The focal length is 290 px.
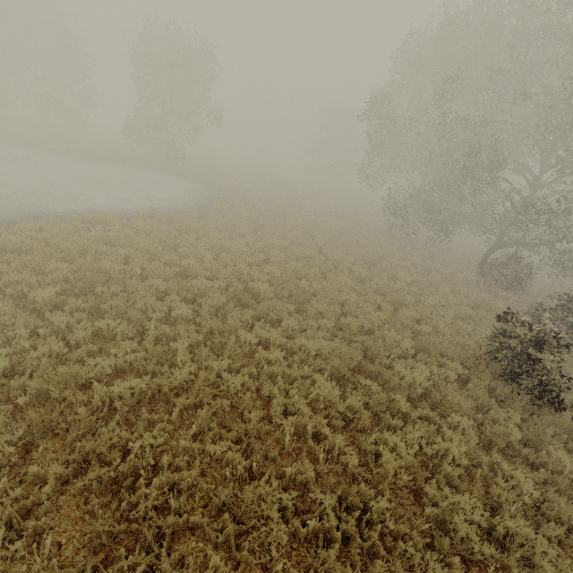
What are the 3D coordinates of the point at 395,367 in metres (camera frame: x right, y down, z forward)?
(2.82, 2.10, 7.44)

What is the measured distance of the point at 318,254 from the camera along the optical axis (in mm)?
14273

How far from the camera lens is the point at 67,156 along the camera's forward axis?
2266 cm

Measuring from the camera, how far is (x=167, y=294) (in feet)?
27.8

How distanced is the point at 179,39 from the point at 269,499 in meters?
32.3

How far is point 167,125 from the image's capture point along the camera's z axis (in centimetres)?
2564

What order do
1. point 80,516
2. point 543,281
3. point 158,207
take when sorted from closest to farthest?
point 80,516 → point 158,207 → point 543,281

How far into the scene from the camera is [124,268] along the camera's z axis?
931 centimetres

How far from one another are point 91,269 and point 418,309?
11454 millimetres

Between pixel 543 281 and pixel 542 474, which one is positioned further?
pixel 543 281

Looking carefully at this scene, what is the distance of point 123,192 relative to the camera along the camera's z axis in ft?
58.0

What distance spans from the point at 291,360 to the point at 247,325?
1.94 meters

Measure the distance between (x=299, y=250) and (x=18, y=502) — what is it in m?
12.2

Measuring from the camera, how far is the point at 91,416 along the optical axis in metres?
4.55

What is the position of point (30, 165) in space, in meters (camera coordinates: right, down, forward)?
(-16.25, -7.71, 18.22)

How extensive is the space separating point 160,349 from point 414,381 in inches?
241

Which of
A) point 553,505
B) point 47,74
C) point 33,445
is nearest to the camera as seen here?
point 33,445

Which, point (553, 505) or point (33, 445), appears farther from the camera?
point (553, 505)

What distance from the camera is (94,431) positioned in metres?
4.75

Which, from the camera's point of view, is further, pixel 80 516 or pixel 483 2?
pixel 483 2

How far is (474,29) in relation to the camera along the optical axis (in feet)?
60.1

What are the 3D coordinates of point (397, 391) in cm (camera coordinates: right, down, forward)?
(268, 255, 695)
